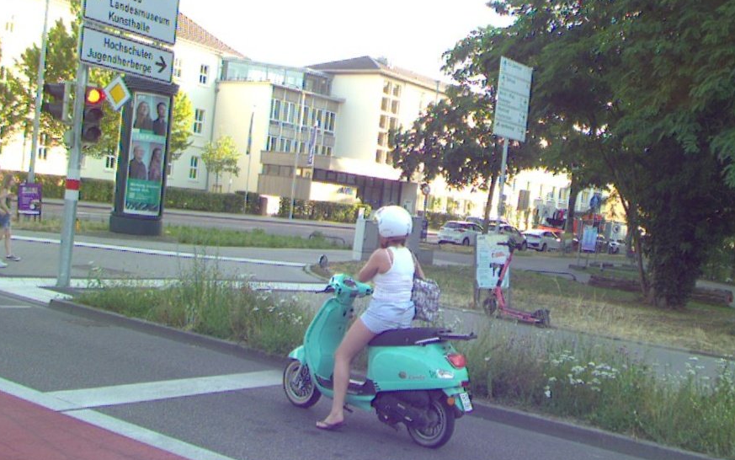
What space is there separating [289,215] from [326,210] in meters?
3.93

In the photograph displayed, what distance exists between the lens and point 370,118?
7847cm

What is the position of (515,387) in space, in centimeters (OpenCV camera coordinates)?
(140, 144, 783)

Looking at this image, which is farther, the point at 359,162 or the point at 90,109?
the point at 359,162

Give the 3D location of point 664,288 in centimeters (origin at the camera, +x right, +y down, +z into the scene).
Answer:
(732, 138, 2037)

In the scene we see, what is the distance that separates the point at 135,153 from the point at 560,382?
18705mm

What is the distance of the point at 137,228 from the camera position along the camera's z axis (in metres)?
24.1

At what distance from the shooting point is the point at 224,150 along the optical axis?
6154cm

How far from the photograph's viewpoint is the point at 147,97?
24.0 meters

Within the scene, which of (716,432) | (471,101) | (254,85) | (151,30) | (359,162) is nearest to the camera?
(716,432)

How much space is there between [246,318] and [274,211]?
52.1 m

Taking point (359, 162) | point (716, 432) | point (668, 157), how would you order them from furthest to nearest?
point (359, 162), point (668, 157), point (716, 432)

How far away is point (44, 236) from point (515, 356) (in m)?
17.3

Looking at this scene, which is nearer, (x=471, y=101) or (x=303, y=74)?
(x=471, y=101)

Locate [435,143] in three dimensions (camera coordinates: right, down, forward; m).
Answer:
(3.44, -4.19, 41.70)

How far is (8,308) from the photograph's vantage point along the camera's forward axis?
10.5 metres

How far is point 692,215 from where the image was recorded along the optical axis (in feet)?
67.3

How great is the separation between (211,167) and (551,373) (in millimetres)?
55514

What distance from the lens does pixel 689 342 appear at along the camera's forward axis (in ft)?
39.9

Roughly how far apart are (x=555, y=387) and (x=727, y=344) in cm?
577

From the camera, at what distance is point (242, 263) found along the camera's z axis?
1901cm

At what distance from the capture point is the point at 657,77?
15.9m

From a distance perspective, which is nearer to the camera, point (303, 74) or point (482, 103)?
point (482, 103)
